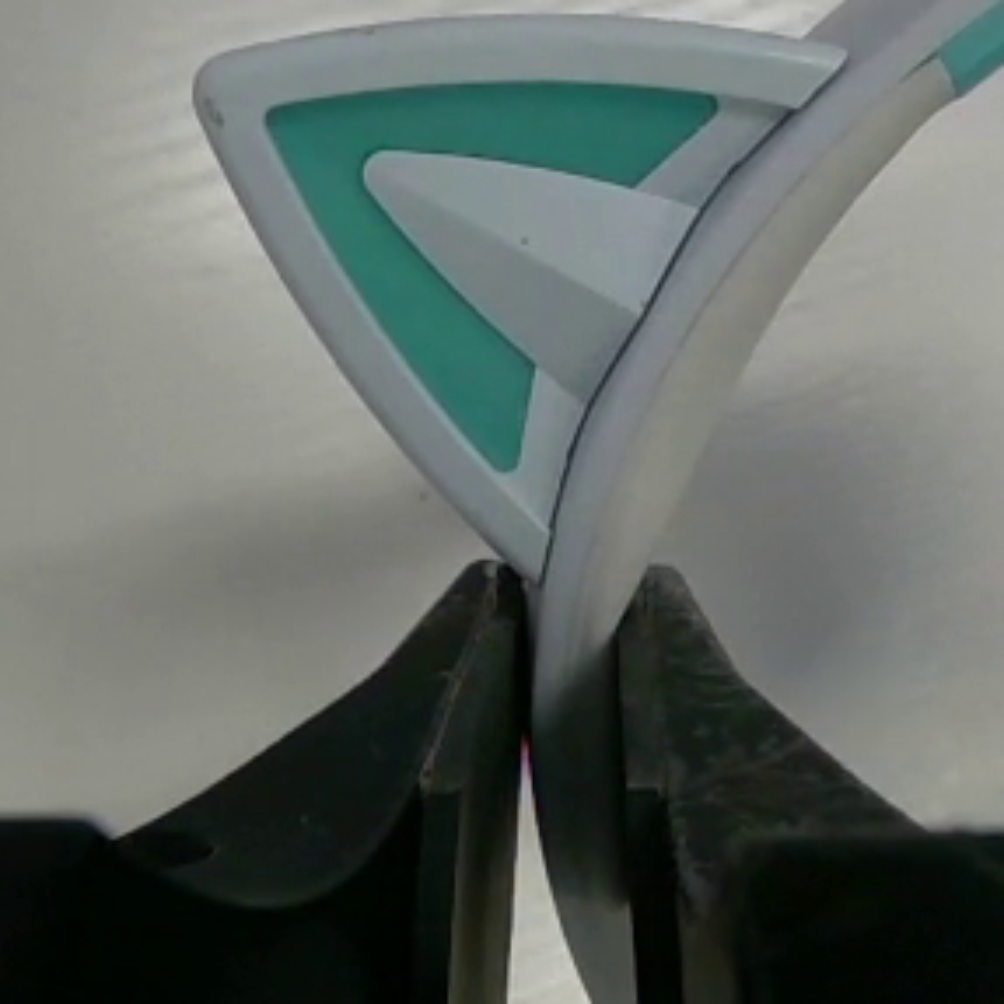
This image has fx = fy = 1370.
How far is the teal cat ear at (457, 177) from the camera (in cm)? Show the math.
Physical span ≈ 3.8 cm
Edges: (245, 51), (651, 293)
Span in the image = sqrt((651 - 245)^2 + (293 - 51)^2) = 473 px
Distance from the camera = focal length * physical span / span in the image = 1370 * 3.8 / 473 = 11.0 cm
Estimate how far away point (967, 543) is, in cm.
28.9
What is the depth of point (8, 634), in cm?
23.3
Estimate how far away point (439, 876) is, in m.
0.08
